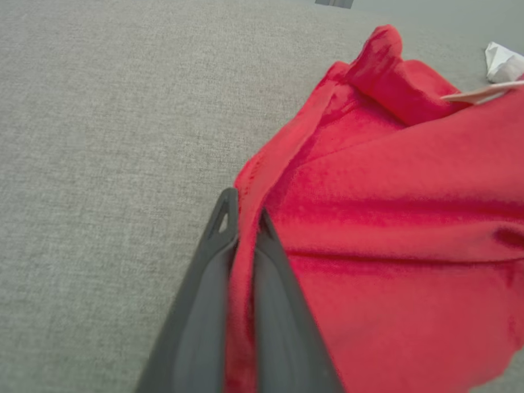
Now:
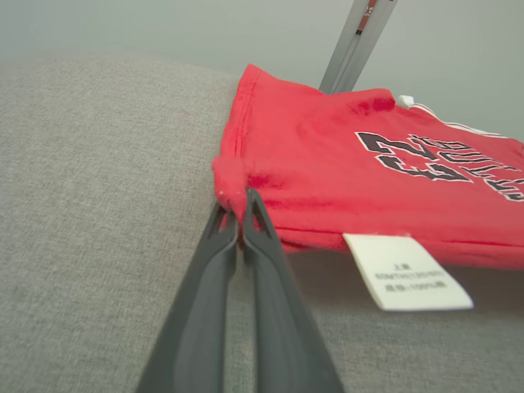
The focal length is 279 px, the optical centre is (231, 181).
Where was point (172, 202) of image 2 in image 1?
[113, 123]
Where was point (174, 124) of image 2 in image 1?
[122, 40]
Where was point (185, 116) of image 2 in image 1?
[136, 30]
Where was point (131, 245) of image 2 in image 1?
[60, 174]
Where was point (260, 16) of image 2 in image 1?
out of view
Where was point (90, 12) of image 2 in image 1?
out of view
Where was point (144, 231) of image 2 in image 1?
[77, 157]
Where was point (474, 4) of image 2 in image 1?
out of view
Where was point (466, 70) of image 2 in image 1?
out of view
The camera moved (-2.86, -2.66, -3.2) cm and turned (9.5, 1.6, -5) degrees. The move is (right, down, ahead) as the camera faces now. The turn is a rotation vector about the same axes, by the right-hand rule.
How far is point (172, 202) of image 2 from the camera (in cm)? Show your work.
Same point in image 1: (113, 123)
Lens distortion: small
Without the rotation = (113, 123) rotated by (-9.5, -1.6, 5) degrees = (110, 159)
Disparity in x = 110 - 172 = -62 px
Pixels from centre = 110 - 231 = -121 px
Depth = (focal length * move right - pixels from centre * move ahead) / disparity = (279 * (-2.86) - (-121) * (-3.2)) / (-62) = (-797.94 - 387.2) / (-62) = -1185.14 / (-62) = 19.1 cm
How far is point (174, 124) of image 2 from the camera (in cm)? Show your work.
Same point in image 1: (122, 40)
Lens distortion: small
Without the rotation = (122, 40) rotated by (-9.5, -1.6, 5) degrees = (131, 84)
Disparity in x = 131 - 174 = -43 px
Pixels from centre = 131 - 231 = -100 px
Depth = (focal length * move right - pixels from centre * move ahead) / disparity = (279 * (-2.86) - (-100) * (-3.2)) / (-43) = (-797.94 - 320) / (-43) = -1117.94 / (-43) = 26.0 cm
